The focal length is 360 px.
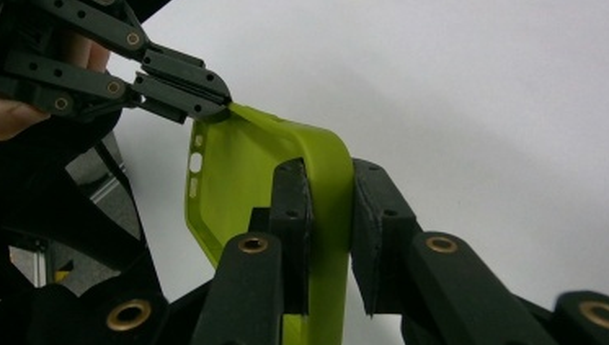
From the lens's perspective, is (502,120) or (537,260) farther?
(502,120)

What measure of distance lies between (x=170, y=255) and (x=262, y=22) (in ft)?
0.841

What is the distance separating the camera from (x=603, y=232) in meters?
0.175

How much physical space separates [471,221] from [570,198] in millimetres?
49

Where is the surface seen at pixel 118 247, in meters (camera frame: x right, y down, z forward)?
(-0.300, 0.121, 0.564)

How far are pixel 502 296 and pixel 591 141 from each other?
192 mm

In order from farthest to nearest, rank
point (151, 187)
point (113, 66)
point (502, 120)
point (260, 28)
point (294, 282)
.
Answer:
point (113, 66)
point (260, 28)
point (151, 187)
point (502, 120)
point (294, 282)

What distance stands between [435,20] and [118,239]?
541 mm

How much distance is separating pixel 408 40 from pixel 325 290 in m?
0.247

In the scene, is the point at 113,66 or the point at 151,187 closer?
the point at 151,187

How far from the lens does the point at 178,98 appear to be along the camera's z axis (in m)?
0.142

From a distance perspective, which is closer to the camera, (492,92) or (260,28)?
(492,92)

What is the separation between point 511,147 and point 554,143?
0.021 m

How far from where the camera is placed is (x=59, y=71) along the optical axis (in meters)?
0.153

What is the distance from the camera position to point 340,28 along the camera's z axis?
32.3 centimetres

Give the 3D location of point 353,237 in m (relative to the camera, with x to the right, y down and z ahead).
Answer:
(0.012, 0.017, 0.092)

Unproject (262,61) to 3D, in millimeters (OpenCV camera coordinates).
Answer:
(-42, -109, 345)

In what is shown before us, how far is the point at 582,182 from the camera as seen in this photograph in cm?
18.8

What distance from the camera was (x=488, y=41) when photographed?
0.829ft

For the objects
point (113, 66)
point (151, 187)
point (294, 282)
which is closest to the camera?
point (294, 282)

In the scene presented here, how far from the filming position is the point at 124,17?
16.3 cm

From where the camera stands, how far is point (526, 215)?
192mm

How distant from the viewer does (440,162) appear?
225 millimetres
